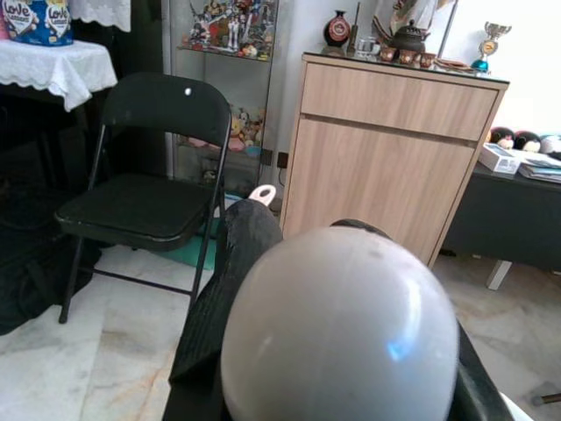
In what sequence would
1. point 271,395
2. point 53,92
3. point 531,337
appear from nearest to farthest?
point 271,395 < point 53,92 < point 531,337

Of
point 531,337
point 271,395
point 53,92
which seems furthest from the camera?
point 531,337

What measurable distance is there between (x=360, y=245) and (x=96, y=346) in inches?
48.76

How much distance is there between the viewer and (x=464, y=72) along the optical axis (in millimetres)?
1125

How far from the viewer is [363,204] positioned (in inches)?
49.26

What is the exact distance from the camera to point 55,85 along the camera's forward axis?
105.9cm

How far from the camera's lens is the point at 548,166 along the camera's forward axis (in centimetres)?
134.0

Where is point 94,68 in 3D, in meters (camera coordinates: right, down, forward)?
(-0.639, -0.467, 1.188)

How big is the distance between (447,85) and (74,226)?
3.672ft

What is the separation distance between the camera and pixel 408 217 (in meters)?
1.26

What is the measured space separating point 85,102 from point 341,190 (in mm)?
907

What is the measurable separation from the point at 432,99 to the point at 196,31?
889 millimetres

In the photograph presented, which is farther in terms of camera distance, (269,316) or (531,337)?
(531,337)

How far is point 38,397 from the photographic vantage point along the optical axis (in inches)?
36.49

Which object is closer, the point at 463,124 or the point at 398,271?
the point at 398,271

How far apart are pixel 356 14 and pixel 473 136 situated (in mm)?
737

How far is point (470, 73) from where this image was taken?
1.14 metres

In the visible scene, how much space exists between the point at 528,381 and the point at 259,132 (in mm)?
1324

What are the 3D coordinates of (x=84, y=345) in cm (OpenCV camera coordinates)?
(-60.9, 41.9, 107.5)

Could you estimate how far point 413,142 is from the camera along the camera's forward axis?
3.736ft

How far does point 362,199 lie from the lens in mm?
1243

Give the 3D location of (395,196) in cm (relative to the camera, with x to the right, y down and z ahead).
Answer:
(38.5, -4.1, 122.6)

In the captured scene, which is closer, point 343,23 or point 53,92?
point 53,92
